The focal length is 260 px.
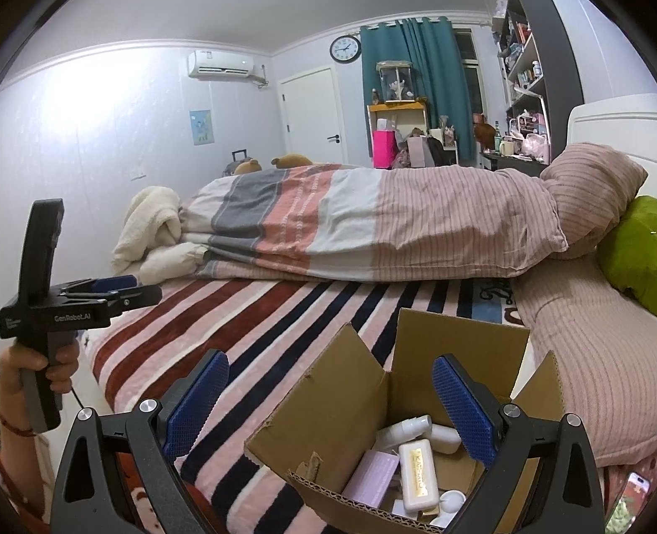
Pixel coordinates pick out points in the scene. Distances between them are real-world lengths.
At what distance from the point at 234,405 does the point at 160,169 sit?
8.075 feet

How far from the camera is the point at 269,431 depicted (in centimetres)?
13.7

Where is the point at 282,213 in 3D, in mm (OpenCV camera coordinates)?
(-126, -148, 695)

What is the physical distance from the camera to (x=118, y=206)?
1.64m

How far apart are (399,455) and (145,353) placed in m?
0.53

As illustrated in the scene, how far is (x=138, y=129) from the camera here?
5.347 ft

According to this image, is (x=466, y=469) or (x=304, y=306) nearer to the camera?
(x=466, y=469)

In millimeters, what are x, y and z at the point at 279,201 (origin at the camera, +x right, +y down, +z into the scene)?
(-145, -195, 736)

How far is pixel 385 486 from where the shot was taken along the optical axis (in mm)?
169

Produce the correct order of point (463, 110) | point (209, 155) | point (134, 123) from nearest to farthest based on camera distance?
point (134, 123) < point (463, 110) < point (209, 155)

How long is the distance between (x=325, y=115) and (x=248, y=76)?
116.3 centimetres

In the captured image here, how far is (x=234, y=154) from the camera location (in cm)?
251.3

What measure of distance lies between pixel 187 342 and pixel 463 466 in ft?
1.75

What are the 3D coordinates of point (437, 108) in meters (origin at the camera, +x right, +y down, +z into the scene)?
(1.137, -1.684, 2.170)

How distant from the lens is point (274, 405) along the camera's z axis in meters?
0.33

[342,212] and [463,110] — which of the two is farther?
[463,110]

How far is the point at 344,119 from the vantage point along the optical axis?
111.21 inches

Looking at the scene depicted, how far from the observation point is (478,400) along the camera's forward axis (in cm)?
6.9

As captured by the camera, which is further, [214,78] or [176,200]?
[214,78]

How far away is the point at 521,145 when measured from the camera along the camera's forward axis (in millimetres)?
1067

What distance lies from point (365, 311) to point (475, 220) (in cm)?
29.4

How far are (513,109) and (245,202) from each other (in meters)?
2.47

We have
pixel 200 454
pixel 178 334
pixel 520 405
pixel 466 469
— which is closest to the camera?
pixel 520 405
